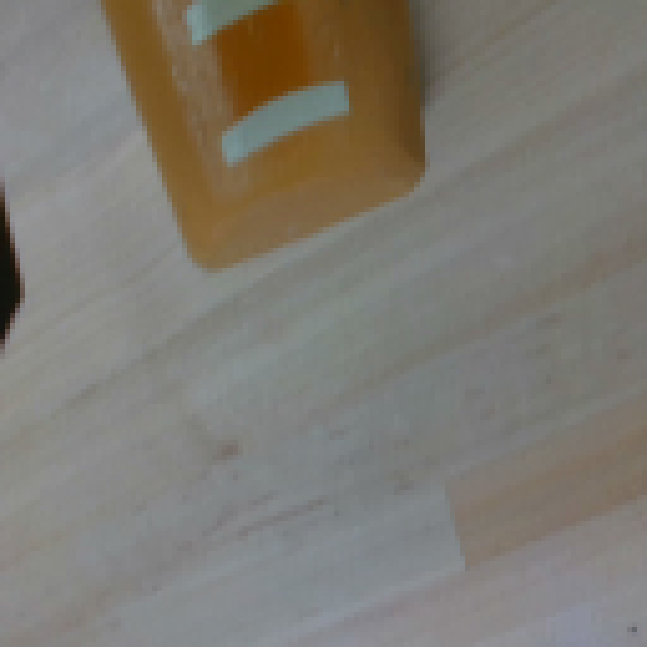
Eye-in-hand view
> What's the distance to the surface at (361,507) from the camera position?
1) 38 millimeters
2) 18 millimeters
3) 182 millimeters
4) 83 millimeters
3
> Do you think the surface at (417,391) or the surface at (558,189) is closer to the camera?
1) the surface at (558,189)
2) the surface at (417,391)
1
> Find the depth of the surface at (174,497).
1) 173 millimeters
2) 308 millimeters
1
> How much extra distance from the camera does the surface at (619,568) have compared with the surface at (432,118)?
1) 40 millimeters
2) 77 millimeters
2
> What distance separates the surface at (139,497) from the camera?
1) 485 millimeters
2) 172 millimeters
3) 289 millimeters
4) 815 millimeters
2
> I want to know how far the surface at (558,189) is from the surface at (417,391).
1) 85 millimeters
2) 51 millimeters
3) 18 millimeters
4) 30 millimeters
2
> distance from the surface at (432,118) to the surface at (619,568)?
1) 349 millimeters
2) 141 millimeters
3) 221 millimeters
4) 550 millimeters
2
